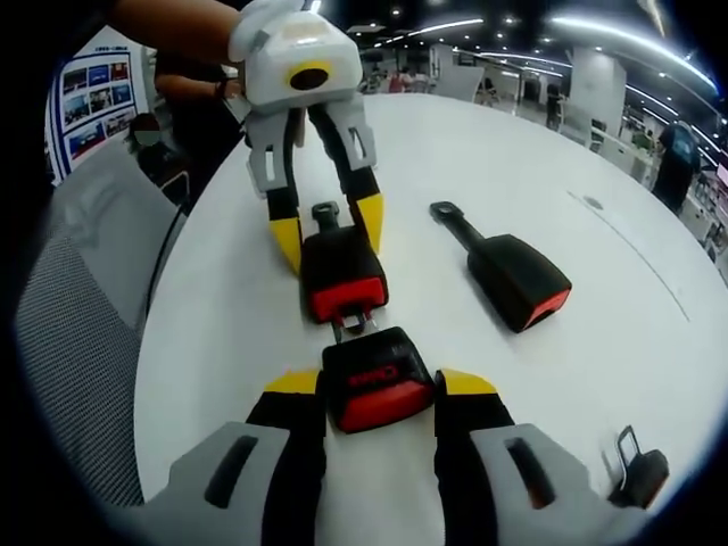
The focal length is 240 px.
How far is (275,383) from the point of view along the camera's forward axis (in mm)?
87

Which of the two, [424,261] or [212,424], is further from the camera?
[424,261]

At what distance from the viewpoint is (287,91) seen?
0.371ft

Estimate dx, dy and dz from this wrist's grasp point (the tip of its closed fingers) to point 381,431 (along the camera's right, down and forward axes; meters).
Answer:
(0.001, 0.022, -0.022)

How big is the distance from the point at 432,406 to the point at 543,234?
8.27 inches

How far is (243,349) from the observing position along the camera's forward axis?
141 millimetres

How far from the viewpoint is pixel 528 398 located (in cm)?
10.3

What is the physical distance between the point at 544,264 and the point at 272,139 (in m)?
0.213

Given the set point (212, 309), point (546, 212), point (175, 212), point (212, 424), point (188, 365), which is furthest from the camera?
point (175, 212)

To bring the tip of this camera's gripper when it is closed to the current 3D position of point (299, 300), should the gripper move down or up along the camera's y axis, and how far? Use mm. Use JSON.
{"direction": "up", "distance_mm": 38}

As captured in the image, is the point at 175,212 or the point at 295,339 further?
the point at 175,212

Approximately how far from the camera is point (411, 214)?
0.793ft

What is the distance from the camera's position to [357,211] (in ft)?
0.594

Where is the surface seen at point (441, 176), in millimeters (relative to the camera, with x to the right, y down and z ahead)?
(98, -128, 309)

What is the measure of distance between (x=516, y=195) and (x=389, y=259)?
21.6 centimetres

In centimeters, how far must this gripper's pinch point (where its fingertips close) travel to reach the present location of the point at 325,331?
4.7

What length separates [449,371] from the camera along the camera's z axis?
99 millimetres

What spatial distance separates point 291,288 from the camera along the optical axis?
180 mm

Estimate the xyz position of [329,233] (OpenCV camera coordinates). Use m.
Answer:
(-0.032, -0.027, 0.181)

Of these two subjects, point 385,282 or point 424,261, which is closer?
point 385,282

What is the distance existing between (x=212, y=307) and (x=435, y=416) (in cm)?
18.3

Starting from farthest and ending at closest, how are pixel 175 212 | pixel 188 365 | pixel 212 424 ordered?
pixel 175 212
pixel 188 365
pixel 212 424

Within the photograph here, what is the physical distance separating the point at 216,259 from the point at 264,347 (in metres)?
0.130

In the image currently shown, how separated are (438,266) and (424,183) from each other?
15.5 cm

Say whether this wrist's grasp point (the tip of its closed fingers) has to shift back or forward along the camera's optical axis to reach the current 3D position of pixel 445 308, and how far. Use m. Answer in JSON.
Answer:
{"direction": "forward", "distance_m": 0.031}

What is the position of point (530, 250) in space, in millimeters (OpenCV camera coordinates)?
(118, -13, 151)

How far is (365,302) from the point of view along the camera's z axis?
14.6cm
